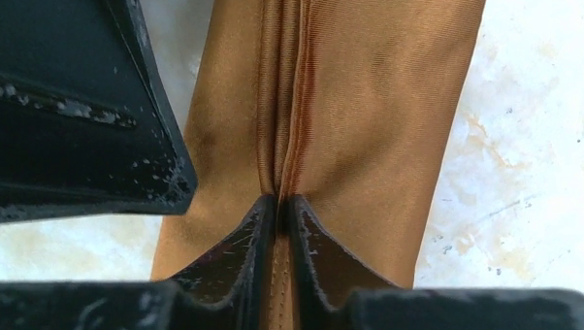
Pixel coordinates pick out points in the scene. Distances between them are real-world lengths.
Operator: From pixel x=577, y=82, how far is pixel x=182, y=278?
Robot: About 170 millimetres apart.
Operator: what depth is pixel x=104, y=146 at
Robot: 98 millimetres.
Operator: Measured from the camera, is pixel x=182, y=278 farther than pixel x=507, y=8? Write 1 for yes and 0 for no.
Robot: 0
